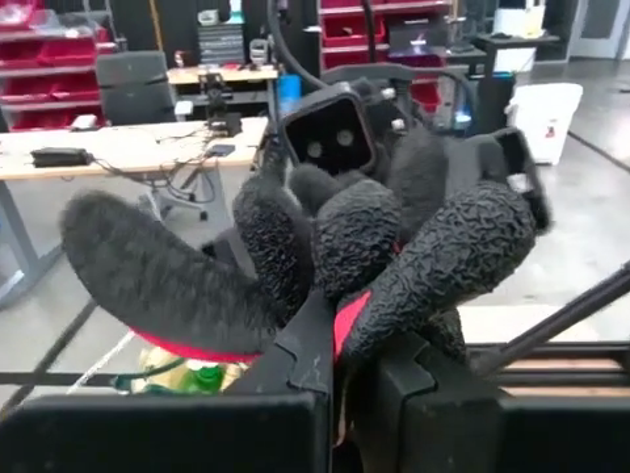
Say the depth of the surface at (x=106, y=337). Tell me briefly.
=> The surface at (x=106, y=337) lies at roughly 2.03 metres from the camera.
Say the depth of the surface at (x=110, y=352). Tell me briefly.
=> The surface at (x=110, y=352) lies at roughly 1.85 metres from the camera.
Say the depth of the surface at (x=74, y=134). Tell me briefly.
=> The surface at (x=74, y=134) lies at roughly 2.27 metres from the camera.
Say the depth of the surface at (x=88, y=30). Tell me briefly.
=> The surface at (x=88, y=30) lies at roughly 4.09 metres from the camera.
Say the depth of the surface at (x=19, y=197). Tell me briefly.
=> The surface at (x=19, y=197) lies at roughly 3.56 metres from the camera.
